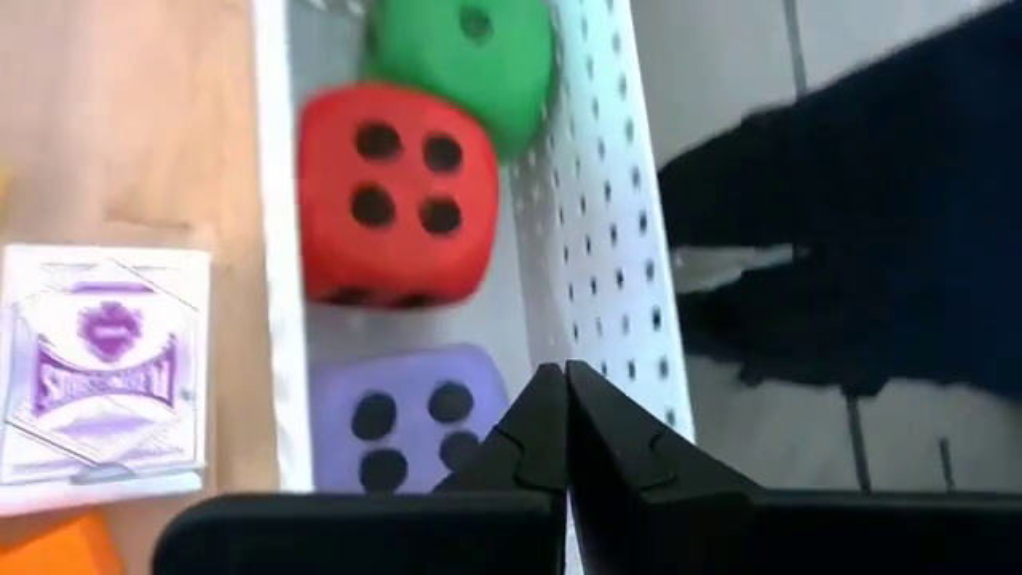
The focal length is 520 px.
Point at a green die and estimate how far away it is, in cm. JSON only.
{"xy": [463, 56], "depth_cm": 22.3}
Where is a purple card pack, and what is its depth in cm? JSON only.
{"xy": [104, 384], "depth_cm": 20.0}
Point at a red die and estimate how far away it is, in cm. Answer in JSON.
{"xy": [390, 190], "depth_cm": 19.5}
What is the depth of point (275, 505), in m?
0.035
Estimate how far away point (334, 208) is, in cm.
18.5
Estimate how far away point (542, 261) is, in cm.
28.5
